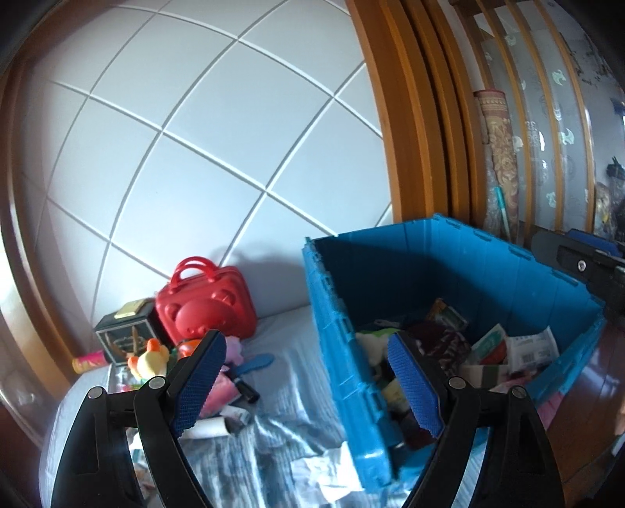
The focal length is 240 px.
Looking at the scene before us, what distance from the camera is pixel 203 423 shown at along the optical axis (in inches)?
16.25

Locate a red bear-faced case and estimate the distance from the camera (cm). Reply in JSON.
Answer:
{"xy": [207, 309], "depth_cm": 63.9}

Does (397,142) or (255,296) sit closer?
(397,142)

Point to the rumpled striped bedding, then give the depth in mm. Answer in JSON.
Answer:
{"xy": [281, 442], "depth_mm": 398}

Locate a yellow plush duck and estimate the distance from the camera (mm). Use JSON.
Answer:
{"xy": [150, 358], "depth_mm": 467}

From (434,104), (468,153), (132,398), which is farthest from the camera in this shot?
(468,153)

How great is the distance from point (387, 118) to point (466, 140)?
15.55 inches

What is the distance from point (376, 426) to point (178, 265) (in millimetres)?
701

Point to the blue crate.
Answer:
[527, 266]

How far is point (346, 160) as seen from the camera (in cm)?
77.7

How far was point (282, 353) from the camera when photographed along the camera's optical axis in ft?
2.18

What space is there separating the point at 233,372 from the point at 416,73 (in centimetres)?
110.7

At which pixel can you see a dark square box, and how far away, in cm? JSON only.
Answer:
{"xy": [125, 332], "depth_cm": 62.0}

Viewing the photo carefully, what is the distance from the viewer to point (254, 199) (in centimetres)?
74.5

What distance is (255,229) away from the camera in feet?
2.55

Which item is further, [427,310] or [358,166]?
[358,166]

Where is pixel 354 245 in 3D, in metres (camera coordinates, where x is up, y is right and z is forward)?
(0.056, 0.125, 0.635)

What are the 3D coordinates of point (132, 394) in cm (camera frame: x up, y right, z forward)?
(-4.7, -6.5, 6.2)

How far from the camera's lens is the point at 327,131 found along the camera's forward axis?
72.6cm

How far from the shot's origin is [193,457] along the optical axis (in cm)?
35.7

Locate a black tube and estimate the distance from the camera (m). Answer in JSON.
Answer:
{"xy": [246, 389], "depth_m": 0.511}

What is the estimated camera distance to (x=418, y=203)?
78.4 cm

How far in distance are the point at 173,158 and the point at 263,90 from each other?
0.37 m
